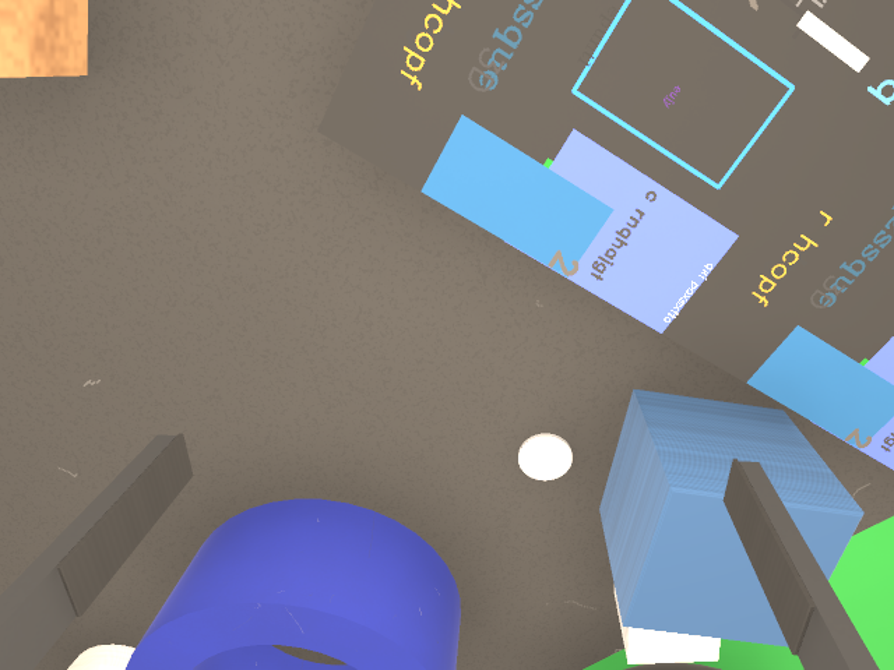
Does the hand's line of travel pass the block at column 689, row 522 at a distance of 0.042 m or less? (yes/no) No
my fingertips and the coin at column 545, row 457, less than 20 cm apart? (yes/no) Yes
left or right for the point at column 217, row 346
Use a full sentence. With the gripper as reference, the point at column 217, row 346 sits to the left.
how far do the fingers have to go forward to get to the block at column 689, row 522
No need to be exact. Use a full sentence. Looking down the gripper's axis, the fingertips are behind the block at column 689, row 522 by 3 cm.
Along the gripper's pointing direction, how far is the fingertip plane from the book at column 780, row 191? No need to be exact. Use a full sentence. Ignoring sideways offset, the book at column 780, row 191 is ahead of the fingertips along the gripper's axis by 7 cm.
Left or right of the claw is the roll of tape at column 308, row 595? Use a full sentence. To grasp the roll of tape at column 308, row 595, the jaws have to slide left.
